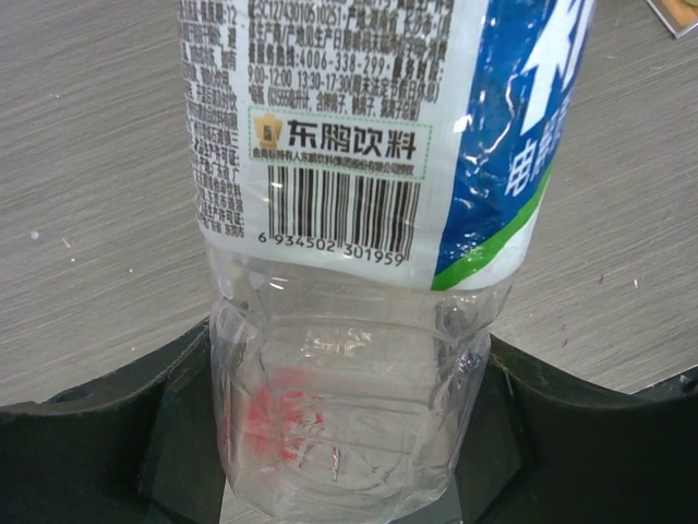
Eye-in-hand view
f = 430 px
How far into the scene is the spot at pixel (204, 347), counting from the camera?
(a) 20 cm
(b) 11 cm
(b)

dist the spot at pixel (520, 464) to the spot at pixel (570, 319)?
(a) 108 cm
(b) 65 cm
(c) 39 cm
(c)

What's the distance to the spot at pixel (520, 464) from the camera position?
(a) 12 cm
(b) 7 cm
(b)

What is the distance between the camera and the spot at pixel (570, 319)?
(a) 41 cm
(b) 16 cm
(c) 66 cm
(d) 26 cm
(a)

